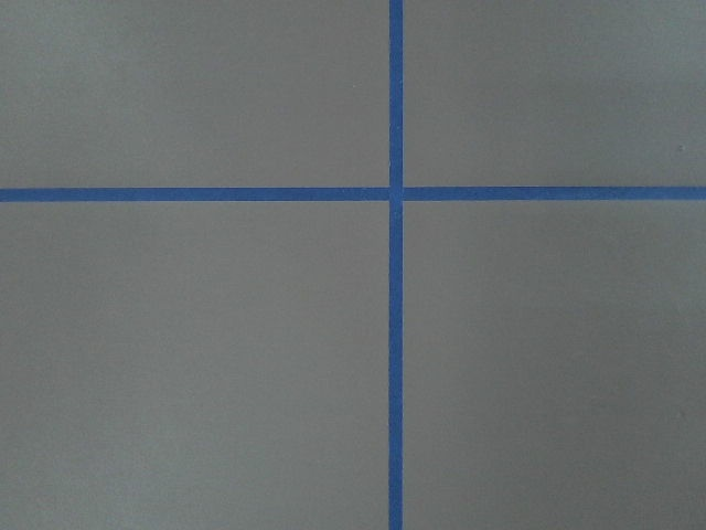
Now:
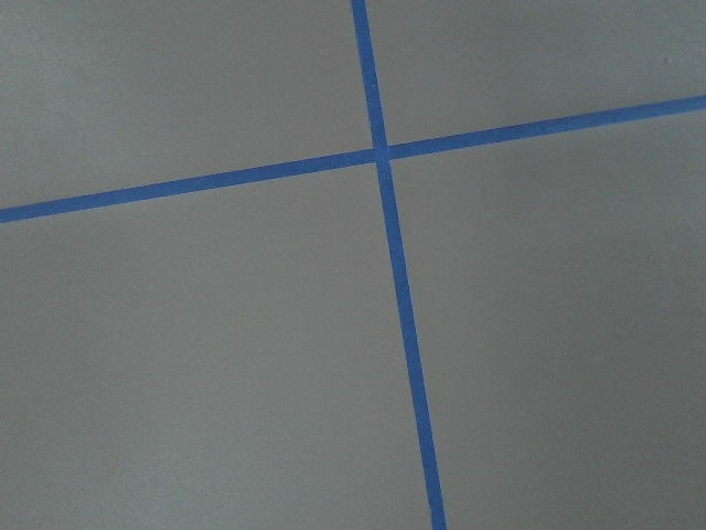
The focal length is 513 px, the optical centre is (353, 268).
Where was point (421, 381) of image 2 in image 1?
[400, 415]
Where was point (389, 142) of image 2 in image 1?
[405, 184]
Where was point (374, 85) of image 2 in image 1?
[399, 127]
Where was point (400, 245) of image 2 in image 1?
[400, 283]
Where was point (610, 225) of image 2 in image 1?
[602, 296]
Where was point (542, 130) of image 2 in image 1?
[551, 195]
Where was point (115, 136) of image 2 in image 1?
[144, 136]
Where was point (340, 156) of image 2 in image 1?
[356, 189]
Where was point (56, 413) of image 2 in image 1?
[46, 391]
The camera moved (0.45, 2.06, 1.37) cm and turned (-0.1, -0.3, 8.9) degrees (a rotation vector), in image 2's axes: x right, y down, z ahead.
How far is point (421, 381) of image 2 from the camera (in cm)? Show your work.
Same point in image 1: (400, 415)
Lens distortion: small
With the camera's turn undone = (400, 415) rotated by (0.1, 0.3, -8.9) degrees = (425, 405)
Shift in y = 405 − 381 = 24 px
Pixels from centre = 405 − 268 = 137 px
Depth = (focal length × move down − pixels from centre × move ahead) / shift = (513 × 2.06 − 137 × 1.37) / 24 = (1056.78 − 187.69) / 24 = 869.09 / 24 = 36.2 cm
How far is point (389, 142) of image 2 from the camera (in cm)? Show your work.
Same point in image 1: (405, 184)
Lens distortion: small
With the camera's turn undone = (405, 184) rotated by (0.1, 0.3, -8.9) degrees = (394, 176)
Shift in y = 176 − 142 = 34 px
Pixels from centre = 176 − 268 = -92 px
Depth = (focal length × move down − pixels from centre × move ahead) / shift = (513 × 2.06 − (-92) × 1.37) / 34 = (1056.78 − (-126.04)) / 34 = 1182.82 / 34 = 34.8 cm
